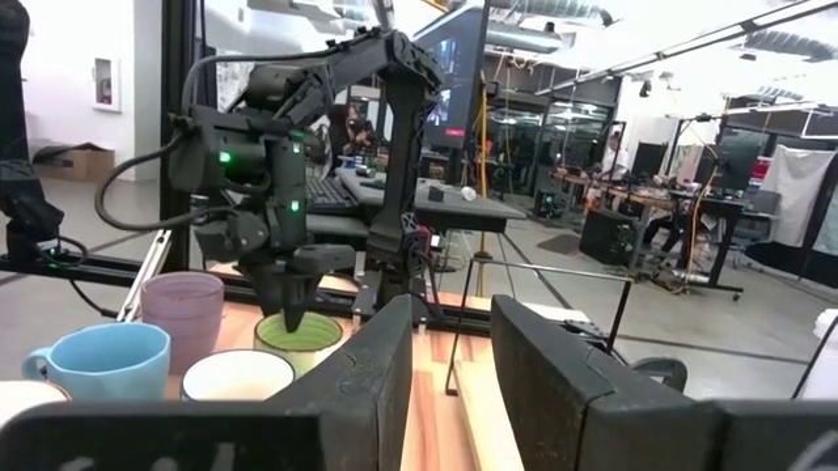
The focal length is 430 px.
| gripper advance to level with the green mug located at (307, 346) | 0.249 m. |
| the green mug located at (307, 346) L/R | Left. |
